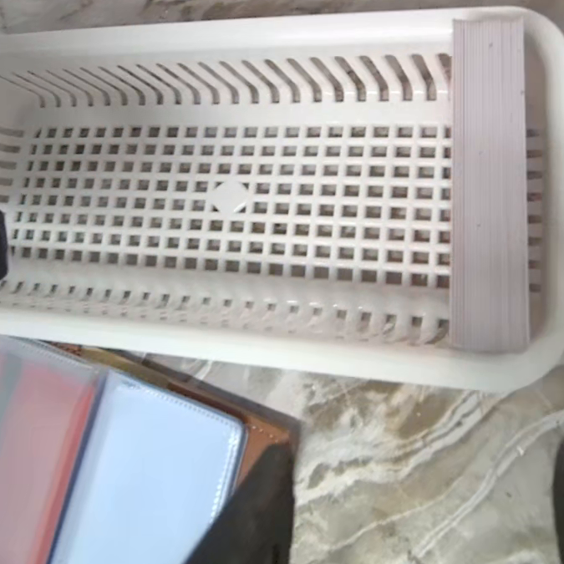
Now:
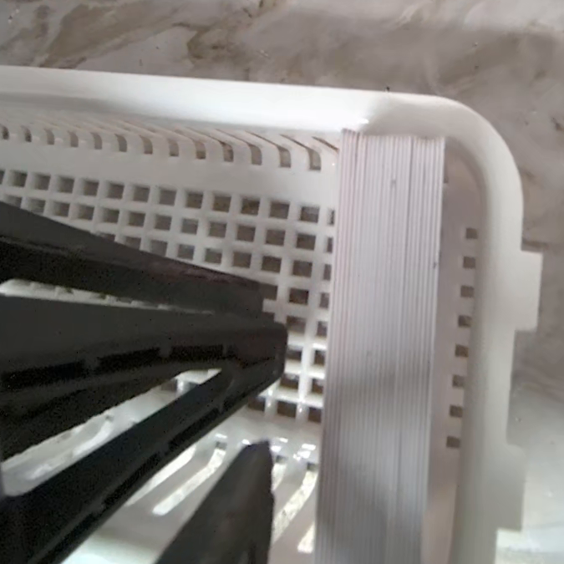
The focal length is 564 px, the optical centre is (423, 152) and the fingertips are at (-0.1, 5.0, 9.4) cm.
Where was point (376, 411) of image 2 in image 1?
[489, 186]
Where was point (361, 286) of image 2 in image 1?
[473, 110]
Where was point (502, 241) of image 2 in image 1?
[561, 97]
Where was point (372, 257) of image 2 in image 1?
[478, 92]
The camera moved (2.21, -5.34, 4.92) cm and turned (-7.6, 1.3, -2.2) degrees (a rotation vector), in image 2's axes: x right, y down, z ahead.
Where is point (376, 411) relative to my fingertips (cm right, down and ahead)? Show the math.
In image 1: (489, 186)
Lens distortion: small
Corrected for the turn = (489, 186) rotated by (7.6, -1.3, 2.2) degrees = (476, 113)
Parallax in y = 113 − 411 = -298 px
Pixels from centre = 113 − 152 = -39 px
Depth = (focal length × move down − pixels from centre × move ahead) ÷ parallax = (564 × (-5.34) − (-39) × 4.92) ÷ (-298) = (-3011.76 − (-191.88)) ÷ (-298) = -2819.88 ÷ (-298) = 9.5 cm
Right of the camera ≈ -0.8 cm
Down from the camera ≈ 4.1 cm
From the fingertips = (right, down, depth) − fingertips = (-0.8, 4.1, 9.5) − (-0.1, 5.0, 9.4) = (-0.7, -0.9, 0.1) cm
Would closing now pinch that exact spot? yes
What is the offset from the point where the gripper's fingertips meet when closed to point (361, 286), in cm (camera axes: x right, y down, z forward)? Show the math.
In image 1: (473, 110)
Lens distortion: small
Corrected for the turn = (473, 110) rotated by (7.6, -1.3, 2.2) degrees = (464, 35)
Parallax in y = 35 − 286 = -251 px
Pixels from centre = 35 − 152 = -117 px
Depth = (focal length × move down − pixels from centre × move ahead) ÷ parallax = (564 × (-5.34) − (-117) × 4.92) ÷ (-251) = (-3011.76 − (-575.64)) ÷ (-251) = -2436.12 ÷ (-251) = 9.7 cm
Right of the camera = (x − centre x) × depth ÷ focal length = (361 − 423) × 9.7 ÷ 564 = -1.1 cm
Down from the camera = (y − centre y) × depth ÷ focal length = (286 − 152) × 9.7 ÷ 564 = 2.3 cm
From the fingertips = (right, down, depth) − fingertips = (-1.1, 2.3, 9.7) − (-0.1, 5.0, 9.4) = (-1.0, -2.7, 0.3) cm
Would closing now pinch that exact spot? no
